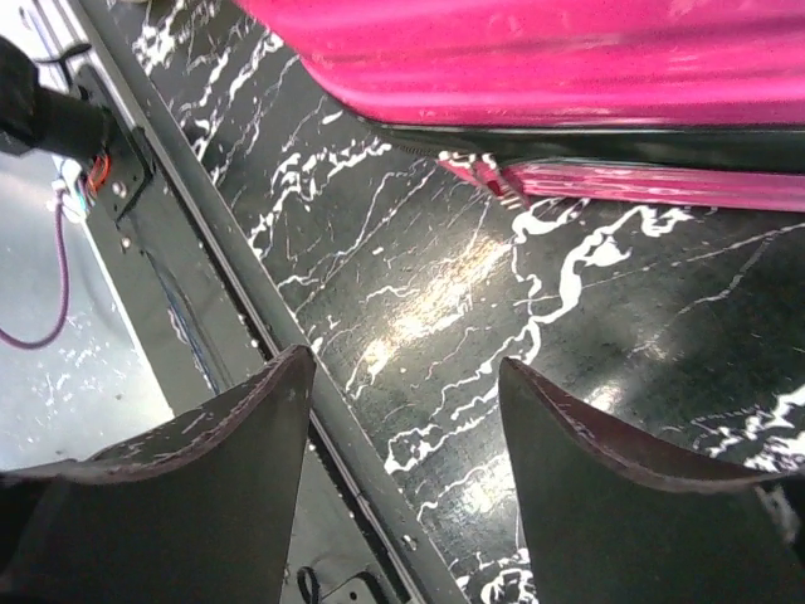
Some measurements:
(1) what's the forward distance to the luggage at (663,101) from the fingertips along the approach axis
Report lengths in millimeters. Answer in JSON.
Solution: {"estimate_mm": 43}
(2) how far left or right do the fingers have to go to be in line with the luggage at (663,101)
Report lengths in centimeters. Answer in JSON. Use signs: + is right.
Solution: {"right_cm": 7}
